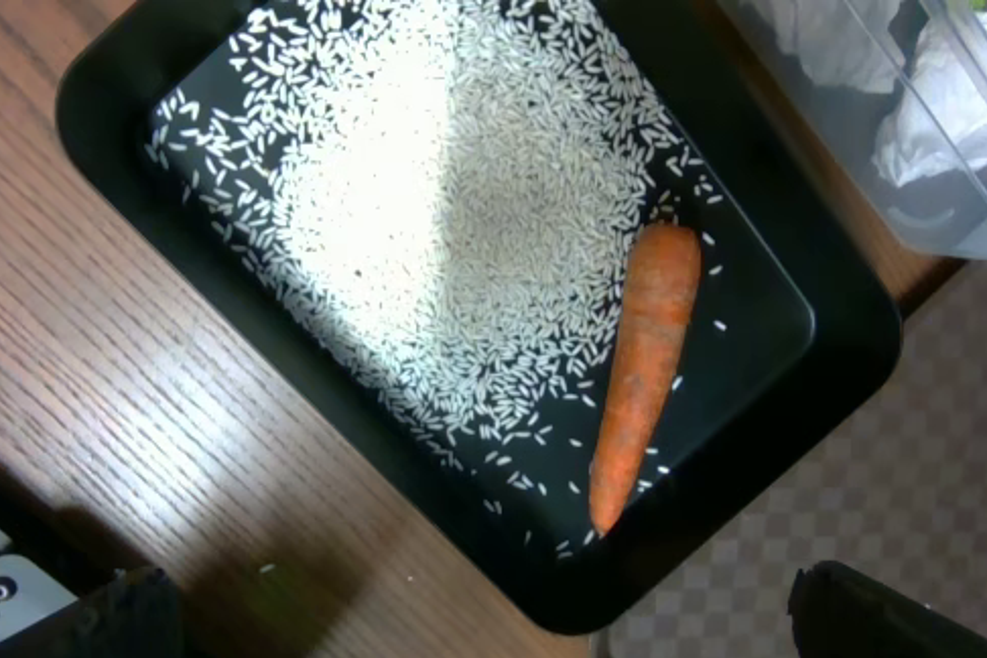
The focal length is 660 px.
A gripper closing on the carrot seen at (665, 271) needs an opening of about 1 inch.
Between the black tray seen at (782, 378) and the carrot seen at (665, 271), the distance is 3 inches.
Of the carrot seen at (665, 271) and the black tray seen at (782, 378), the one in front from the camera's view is the carrot.
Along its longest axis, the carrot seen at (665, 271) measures 5 inches.
